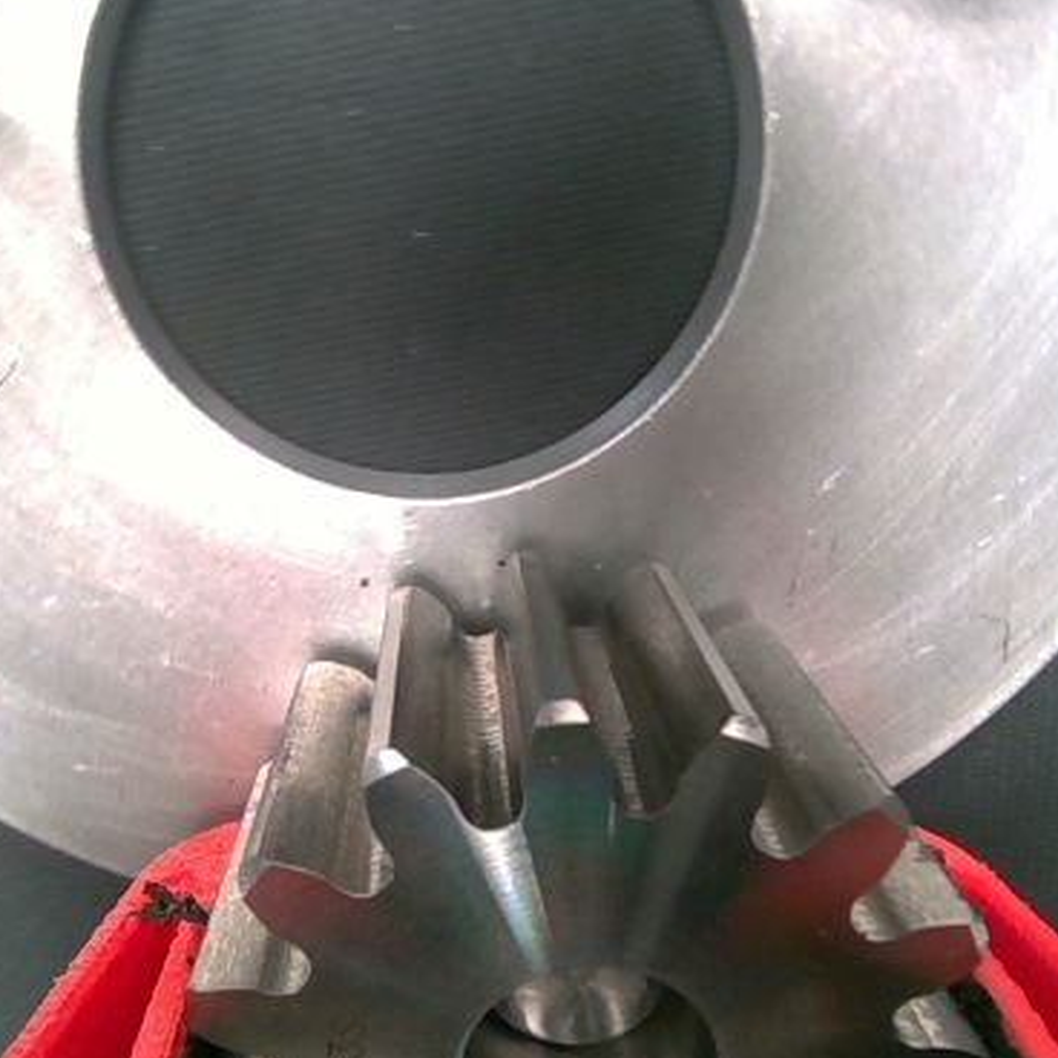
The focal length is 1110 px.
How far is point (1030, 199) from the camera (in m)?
0.085
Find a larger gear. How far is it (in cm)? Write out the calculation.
Pixel: (576, 973)
Edge pixels: (217, 911), (970, 911)
Span in the image = 970 − 217 = 753 px
True span ≈ 4.8 cm
Depth = focal length × true span / span in the image = 1110 × 4.8 / 753 = 7.1 cm
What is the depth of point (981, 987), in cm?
7.1
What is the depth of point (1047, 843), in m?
0.115
